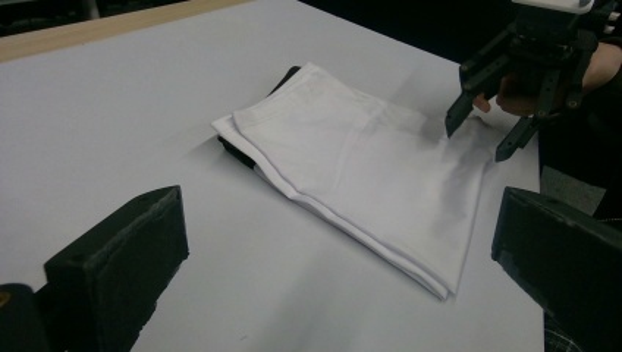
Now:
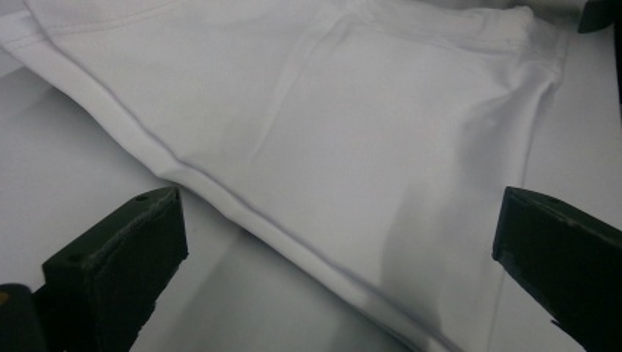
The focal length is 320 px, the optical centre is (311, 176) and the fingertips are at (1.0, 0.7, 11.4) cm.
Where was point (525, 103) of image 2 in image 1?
[476, 170]
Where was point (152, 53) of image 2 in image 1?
[275, 136]
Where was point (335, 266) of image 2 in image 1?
[381, 243]
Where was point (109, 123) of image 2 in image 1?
[263, 171]
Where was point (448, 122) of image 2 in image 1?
[433, 180]
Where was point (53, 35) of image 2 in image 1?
[240, 128]
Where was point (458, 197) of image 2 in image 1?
[441, 218]
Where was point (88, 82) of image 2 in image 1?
[255, 151]
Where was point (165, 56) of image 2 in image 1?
[282, 138]
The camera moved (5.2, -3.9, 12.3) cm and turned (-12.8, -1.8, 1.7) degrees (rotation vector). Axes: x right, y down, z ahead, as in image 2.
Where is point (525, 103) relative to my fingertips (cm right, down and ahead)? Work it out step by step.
Same point in image 1: (476, 170)
Lens distortion: small
With the camera's turn undone = (476, 170) rotated by (12.8, 1.8, -1.7) degrees = (493, 91)
Shift in x = 493 − 525 = -32 px
Pixels from centre = 493 − 311 = 182 px
Depth = (focal length × move right − pixels from centre × move ahead) / shift = (320 × 5.2 − 182 × 12.3) / (-32) = (1664 − 2238.6) / (-32) = -574.6 / (-32) = 18.0 cm
Right of the camera ≈ 12.2 cm
Down from the camera ≈ -4.2 cm
Offset = (right, down, depth) − fingertips = (12.2, -4.2, 18.0) − (1.0, 0.7, 11.4) = (11.2, -4.9, 6.6) cm
Is that point where the fingertips would close? no
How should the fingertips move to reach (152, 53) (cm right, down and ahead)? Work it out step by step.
Same point in image 1: (275, 136)
Lens distortion: small
With the camera's turn undone = (275, 136) rotated by (12.8, 1.8, -1.7) degrees = (281, 61)
Shift in x = 281 − 152 = 129 px
Pixels from centre = 281 − 311 = -30 px
Depth = (focal length × move right − pixels from centre × move ahead) / shift = (320 × 5.2 − (-30) × 12.3) / 129 = (1664 − (-369)) / 129 = 2033 / 129 = 15.8 cm
Right of the camera = (x − centre x) × depth / focal length = (152 − 311) × 15.8 / 320 = -7.9 cm
Down from the camera = (y − centre y) × depth / focal length = (53 − 176) × 15.8 / 320 = -6.1 cm
Offset = (right, down, depth) − fingertips = (-7.9, -6.1, 15.8) − (1.0, 0.7, 11.4) = (-8.9, -6.8, 4.4) cm
Is that point where the fingertips would close? no
